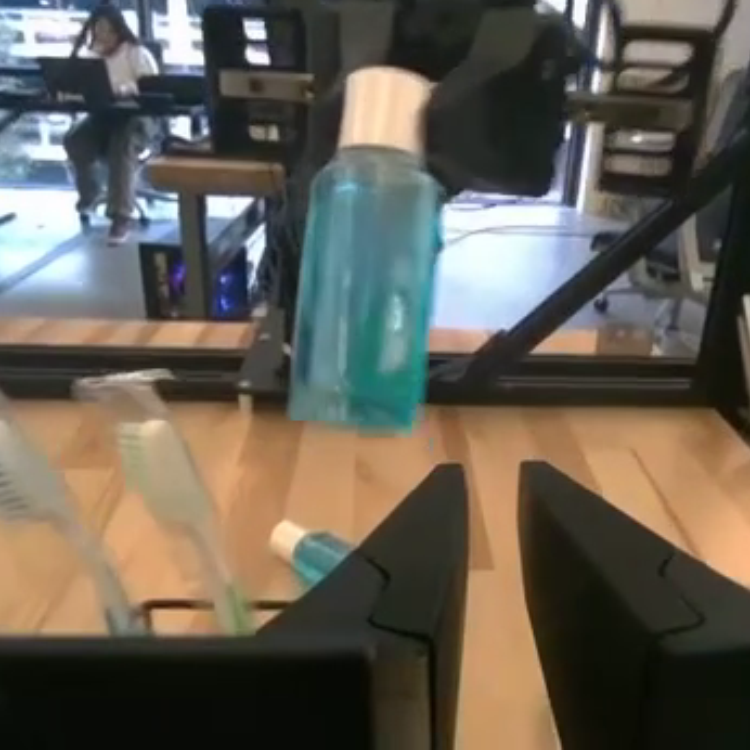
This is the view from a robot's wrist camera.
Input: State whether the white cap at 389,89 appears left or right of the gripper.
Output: Left.
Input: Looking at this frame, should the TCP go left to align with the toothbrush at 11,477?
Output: Yes.
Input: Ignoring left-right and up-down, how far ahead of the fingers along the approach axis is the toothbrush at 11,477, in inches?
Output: 2.3 in.
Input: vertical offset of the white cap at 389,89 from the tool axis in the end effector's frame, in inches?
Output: Up 2.4 in.
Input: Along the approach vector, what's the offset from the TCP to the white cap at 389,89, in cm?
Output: 9.4 cm.
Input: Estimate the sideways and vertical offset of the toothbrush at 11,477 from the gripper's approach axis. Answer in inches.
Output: Left 4.6 in / down 1.2 in.
